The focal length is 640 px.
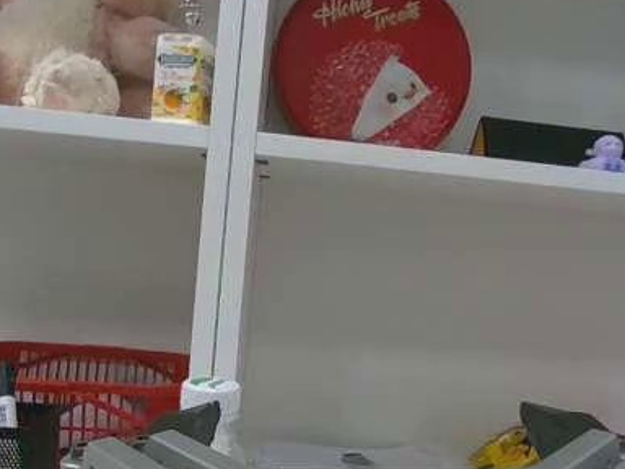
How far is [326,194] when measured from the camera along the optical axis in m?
0.77

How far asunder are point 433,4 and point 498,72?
0.14 m

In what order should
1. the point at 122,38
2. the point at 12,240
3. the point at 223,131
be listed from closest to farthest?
1. the point at 223,131
2. the point at 122,38
3. the point at 12,240

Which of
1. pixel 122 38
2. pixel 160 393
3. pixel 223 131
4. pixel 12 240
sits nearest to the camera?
pixel 223 131

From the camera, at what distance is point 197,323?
1.707ft

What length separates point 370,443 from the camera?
2.526ft

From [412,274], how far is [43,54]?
46.0 centimetres

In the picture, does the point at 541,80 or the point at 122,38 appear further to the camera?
the point at 541,80

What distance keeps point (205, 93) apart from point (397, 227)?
1.008 ft

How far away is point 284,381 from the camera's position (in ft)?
2.51

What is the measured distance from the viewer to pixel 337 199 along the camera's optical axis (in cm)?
76.7

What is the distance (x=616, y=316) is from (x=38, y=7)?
0.74m

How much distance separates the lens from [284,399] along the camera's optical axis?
0.77 metres

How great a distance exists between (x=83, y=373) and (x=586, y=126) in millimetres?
675

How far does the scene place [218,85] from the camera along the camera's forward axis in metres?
0.52

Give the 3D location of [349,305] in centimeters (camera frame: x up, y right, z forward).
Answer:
(-8.6, 4.5, 76.8)

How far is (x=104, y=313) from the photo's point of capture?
0.75 m

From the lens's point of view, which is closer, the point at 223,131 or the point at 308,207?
the point at 223,131

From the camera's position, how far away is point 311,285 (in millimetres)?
766

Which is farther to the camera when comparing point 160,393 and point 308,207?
point 308,207

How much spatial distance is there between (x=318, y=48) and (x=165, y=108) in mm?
213

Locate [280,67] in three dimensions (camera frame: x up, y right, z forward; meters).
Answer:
(0.177, -0.033, 0.690)

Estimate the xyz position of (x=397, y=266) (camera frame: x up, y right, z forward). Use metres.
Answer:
(-0.039, 0.104, 0.771)
